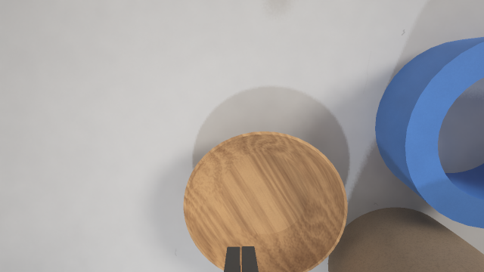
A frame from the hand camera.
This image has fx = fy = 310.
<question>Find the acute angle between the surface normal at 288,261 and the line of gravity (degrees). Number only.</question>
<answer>53</answer>
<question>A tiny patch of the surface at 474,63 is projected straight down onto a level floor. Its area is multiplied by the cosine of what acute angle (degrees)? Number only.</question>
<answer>0</answer>
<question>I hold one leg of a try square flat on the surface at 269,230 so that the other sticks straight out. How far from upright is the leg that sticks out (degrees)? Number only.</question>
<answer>1</answer>
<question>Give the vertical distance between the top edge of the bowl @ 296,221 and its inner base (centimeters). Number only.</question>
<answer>2.5</answer>
